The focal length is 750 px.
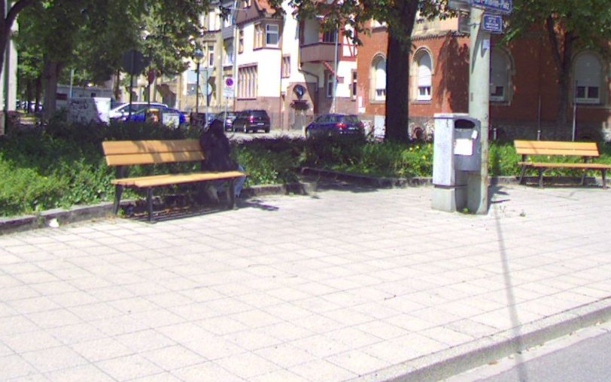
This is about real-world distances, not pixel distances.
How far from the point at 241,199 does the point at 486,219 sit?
10.4 feet

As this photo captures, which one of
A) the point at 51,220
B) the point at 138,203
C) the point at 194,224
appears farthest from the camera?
the point at 138,203

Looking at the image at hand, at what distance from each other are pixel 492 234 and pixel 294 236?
97.7 inches

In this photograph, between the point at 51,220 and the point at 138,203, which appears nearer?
the point at 51,220

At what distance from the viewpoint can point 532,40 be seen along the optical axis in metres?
36.2

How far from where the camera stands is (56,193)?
7989 millimetres

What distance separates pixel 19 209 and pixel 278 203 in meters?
3.60

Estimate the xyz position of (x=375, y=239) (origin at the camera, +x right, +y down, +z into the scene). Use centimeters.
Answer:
(71, 48, 806)

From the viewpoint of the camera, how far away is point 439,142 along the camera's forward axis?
10792 millimetres

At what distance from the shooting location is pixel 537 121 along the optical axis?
120 feet

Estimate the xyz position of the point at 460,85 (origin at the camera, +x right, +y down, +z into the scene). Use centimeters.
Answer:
(725, -483, 3612)

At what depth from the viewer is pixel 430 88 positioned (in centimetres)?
3818

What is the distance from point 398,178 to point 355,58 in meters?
42.6

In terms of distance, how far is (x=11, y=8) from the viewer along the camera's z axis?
23.9m

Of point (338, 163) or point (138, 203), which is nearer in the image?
point (138, 203)

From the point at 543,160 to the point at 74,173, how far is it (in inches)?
405

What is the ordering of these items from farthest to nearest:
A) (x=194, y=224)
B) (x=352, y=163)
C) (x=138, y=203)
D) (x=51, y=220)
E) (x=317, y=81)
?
(x=317, y=81) > (x=352, y=163) > (x=138, y=203) > (x=194, y=224) > (x=51, y=220)

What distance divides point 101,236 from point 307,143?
10.4 meters

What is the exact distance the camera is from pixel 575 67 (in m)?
36.4

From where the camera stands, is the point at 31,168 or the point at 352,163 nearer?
the point at 31,168

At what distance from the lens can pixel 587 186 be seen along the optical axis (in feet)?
49.1

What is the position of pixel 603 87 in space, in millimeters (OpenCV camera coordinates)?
(13887, -4740, 36769)

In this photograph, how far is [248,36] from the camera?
62324 mm
